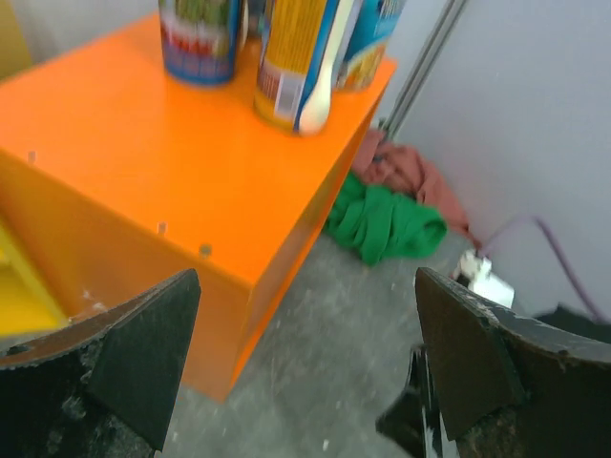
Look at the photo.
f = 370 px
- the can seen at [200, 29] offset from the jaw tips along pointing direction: 21.6 centimetres
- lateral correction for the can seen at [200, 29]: Left 8.0 centimetres
